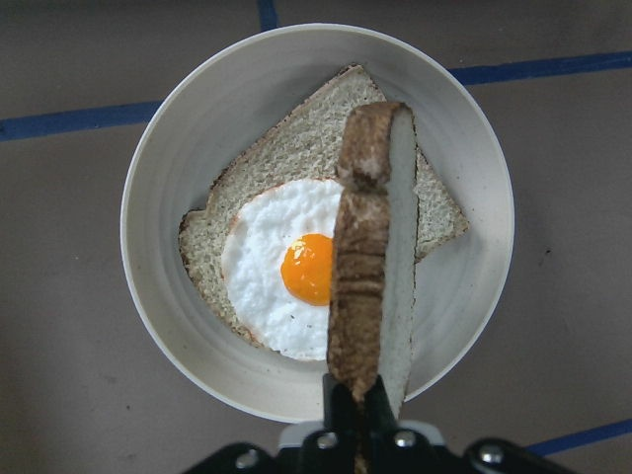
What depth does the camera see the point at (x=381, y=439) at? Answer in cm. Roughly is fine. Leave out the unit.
12
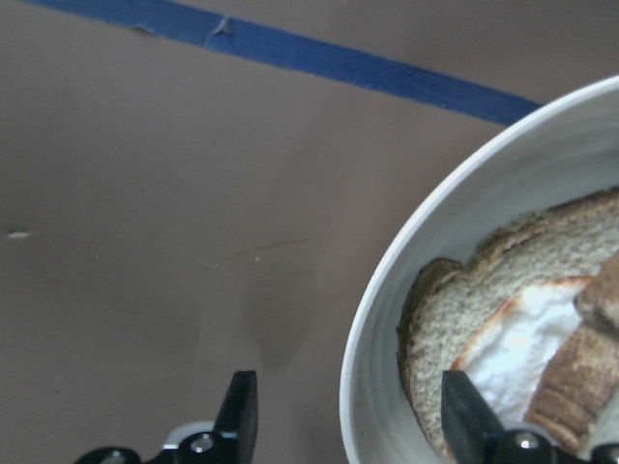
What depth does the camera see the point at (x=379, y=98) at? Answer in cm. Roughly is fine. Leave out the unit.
14
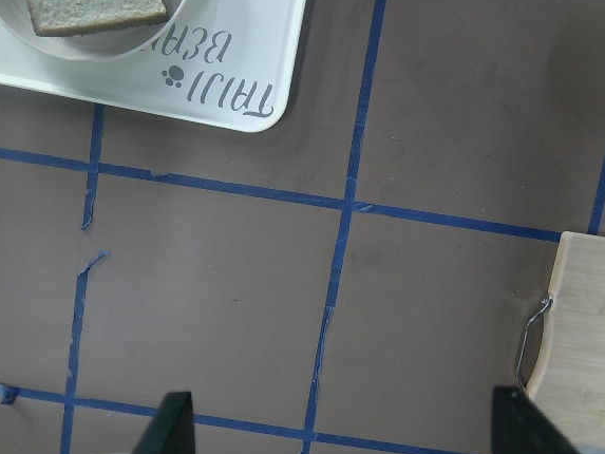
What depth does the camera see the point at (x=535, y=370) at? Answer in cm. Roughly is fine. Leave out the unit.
48
